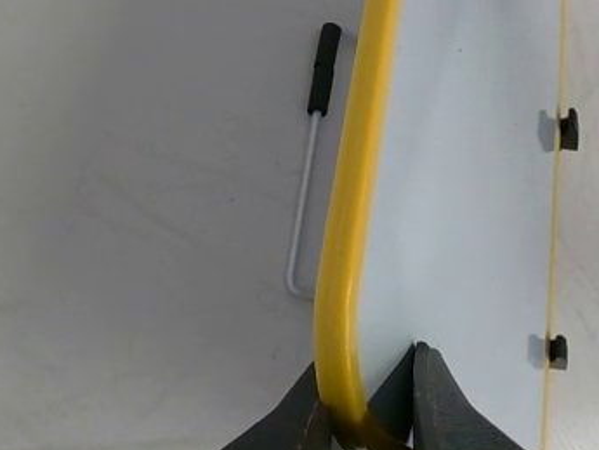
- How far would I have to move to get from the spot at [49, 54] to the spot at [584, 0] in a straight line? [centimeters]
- The distance is about 38.7 centimeters.
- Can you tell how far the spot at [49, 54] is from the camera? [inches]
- Looks like 11.2 inches.
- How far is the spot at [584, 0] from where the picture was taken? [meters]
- Somewhere near 0.498 meters.
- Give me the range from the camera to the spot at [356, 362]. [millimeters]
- Depth: 118 millimeters.
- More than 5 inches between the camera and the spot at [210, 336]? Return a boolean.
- True
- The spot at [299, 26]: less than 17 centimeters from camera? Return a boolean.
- False
